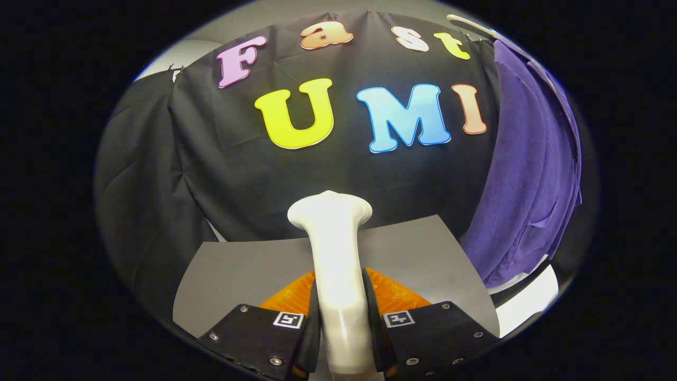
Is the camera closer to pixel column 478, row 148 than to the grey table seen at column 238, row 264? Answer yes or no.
no
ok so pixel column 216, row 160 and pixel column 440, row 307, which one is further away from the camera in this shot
pixel column 216, row 160
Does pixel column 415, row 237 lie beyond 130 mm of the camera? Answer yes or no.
yes
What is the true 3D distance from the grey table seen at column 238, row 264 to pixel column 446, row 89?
about 978 mm
